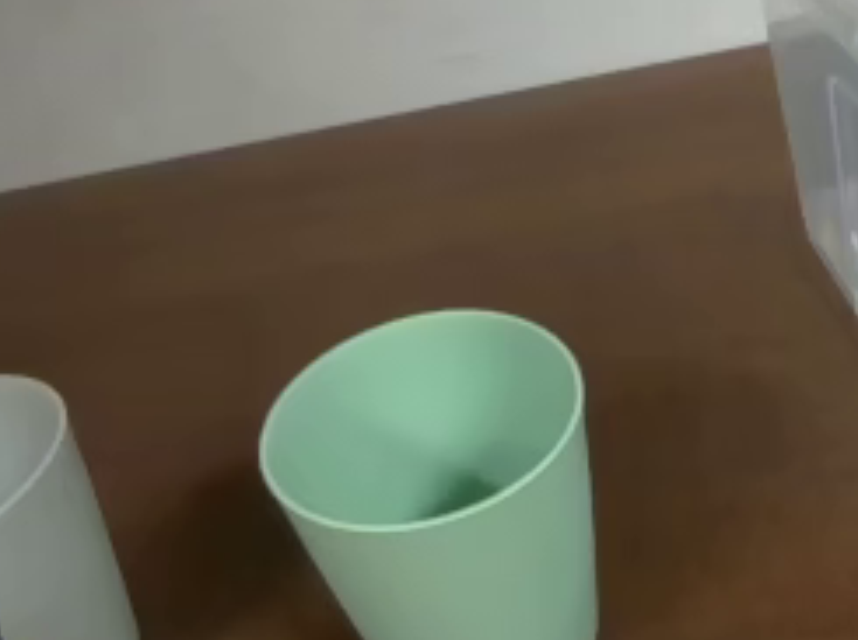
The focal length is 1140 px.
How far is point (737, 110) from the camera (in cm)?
55.8
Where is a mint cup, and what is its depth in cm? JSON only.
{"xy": [425, 459], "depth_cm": 31.2}
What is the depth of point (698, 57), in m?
0.62
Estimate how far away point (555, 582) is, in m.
0.26
